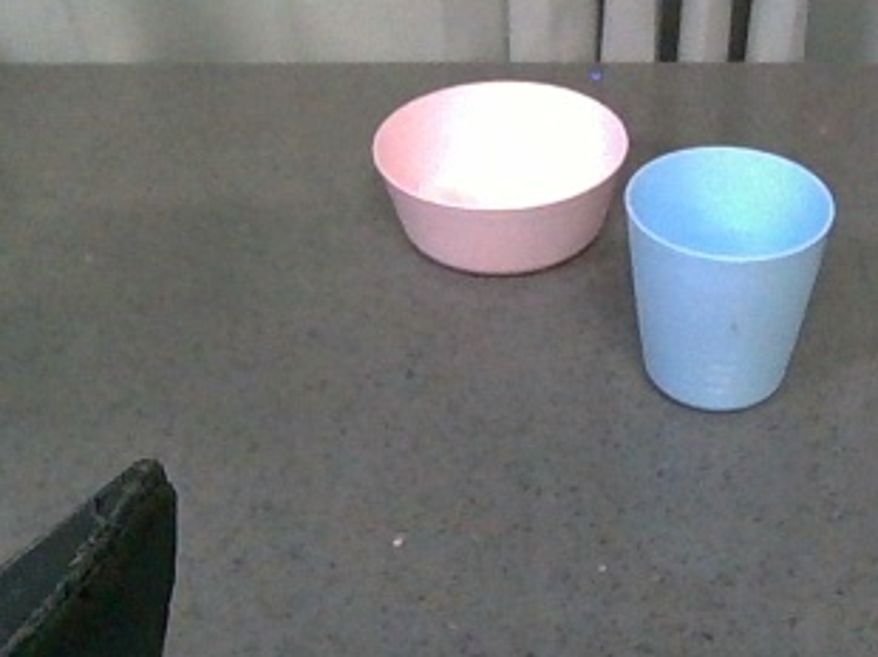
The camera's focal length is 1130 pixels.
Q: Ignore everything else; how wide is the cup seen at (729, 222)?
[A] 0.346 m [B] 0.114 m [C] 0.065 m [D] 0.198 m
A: C
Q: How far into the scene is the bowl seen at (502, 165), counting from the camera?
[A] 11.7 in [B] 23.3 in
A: B
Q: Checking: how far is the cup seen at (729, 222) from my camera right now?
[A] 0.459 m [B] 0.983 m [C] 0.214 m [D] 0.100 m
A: A
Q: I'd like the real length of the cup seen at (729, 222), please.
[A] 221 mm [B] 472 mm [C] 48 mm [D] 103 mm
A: D
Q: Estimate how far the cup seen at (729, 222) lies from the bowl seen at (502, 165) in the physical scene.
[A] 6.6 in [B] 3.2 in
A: A
